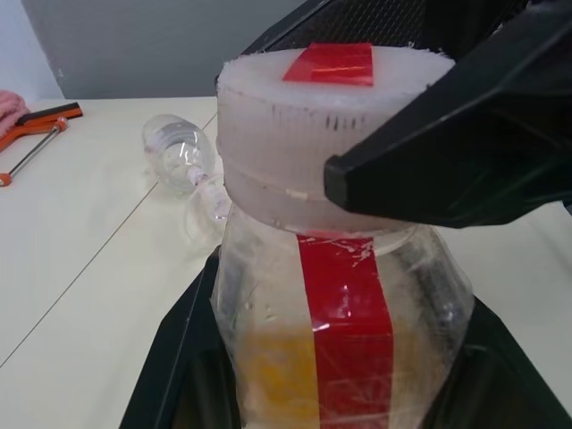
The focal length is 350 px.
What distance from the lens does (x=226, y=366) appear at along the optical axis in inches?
2.39

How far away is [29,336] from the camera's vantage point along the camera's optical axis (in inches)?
9.45

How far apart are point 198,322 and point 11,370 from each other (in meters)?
0.24

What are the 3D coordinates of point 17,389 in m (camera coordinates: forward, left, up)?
(0.210, 0.163, -0.105)

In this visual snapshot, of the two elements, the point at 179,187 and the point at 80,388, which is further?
the point at 179,187

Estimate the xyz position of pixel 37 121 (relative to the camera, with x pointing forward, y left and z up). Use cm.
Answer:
(57.1, 40.8, 15.5)

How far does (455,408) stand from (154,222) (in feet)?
1.04

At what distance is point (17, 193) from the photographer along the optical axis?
40.3 cm

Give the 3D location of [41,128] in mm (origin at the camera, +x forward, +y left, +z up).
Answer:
(551, 389, 138)

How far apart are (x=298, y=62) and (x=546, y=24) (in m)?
0.04

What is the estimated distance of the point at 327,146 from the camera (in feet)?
0.17

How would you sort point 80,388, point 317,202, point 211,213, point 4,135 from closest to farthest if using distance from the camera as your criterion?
point 317,202 → point 80,388 → point 211,213 → point 4,135

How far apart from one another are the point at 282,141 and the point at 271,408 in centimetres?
4.6

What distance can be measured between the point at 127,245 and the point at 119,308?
2.89 inches

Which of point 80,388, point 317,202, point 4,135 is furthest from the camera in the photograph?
point 4,135

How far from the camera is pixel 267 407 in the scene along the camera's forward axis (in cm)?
6.2

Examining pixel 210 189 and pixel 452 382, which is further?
pixel 210 189

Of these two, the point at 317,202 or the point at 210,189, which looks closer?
the point at 317,202

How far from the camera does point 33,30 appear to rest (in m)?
0.69

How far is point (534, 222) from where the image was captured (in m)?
0.30

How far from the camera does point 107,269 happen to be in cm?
29.0

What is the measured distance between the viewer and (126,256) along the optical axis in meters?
0.30

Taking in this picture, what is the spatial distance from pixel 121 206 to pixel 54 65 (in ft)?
1.92
